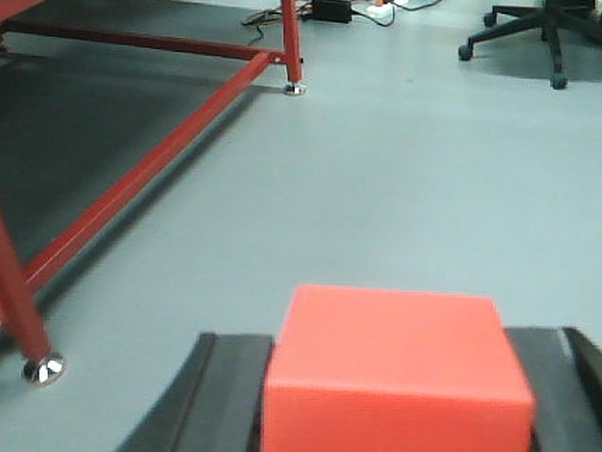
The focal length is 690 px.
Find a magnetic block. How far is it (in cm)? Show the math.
Location: (399, 403)
Endpoints: (264, 416), (532, 416)
Size in the image = 532 - 264 = 268 px
Real size ~ 3.3 cm
Depth = focal length * real size / size in the image = 690 * 3.3 / 268 = 8.5 cm
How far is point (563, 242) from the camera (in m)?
1.735
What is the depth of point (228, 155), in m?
2.144
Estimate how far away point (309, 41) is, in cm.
295.1
